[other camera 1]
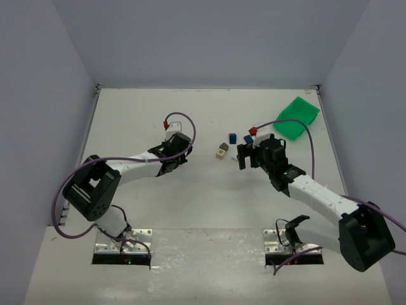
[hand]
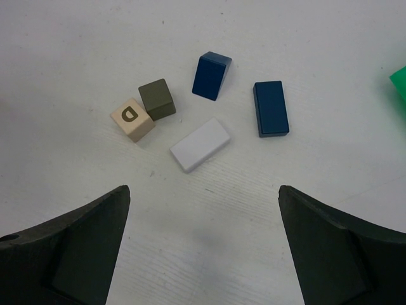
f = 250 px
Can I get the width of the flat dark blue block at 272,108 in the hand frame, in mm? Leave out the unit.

32

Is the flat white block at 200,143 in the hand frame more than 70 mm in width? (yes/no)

no

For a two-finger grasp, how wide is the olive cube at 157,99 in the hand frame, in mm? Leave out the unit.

28

